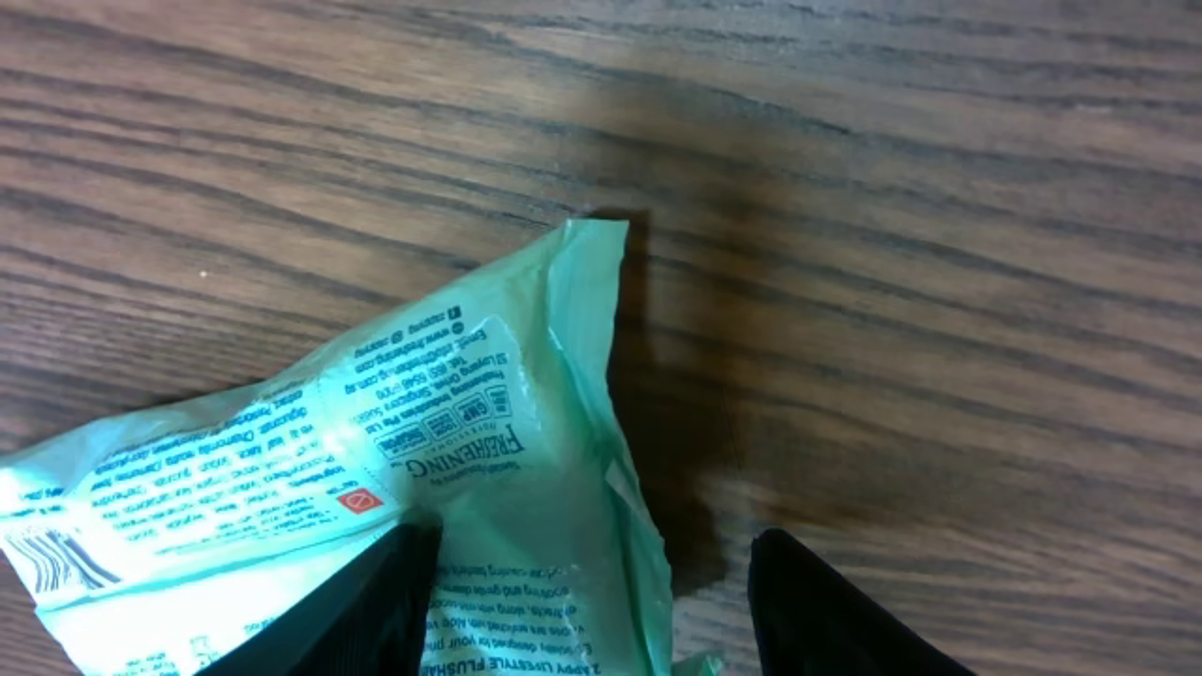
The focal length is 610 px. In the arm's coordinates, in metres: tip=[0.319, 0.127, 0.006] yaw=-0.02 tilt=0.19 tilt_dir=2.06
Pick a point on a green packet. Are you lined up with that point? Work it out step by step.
Green packet: at (190, 509)
Going straight down, the gripper lands at: (594, 559)
Gap right in the image ≈ -0.068 m
Gap up in the image ≈ 0.003 m
Image right, in the arm's axes = (cos(yaw), sin(yaw)) = (cos(-0.02), sin(-0.02)) = (1.000, -0.020)
Image up, in the arm's axes = (-sin(yaw), cos(yaw)) = (0.020, 1.000)
Move = gap right * image right + gap up * image up = -0.068 * (1.000, -0.020) + 0.003 * (0.020, 1.000) = (-0.068, 0.004) m
Goal = tip + move = (0.319, 0.127) + (-0.068, 0.004) = (0.251, 0.131) m
Length of the move = sqrt((-0.068)^2 + 0.004^2) = 0.068 m
Lined up (within 0.02 m)? 0.068 >= 0.02, so no
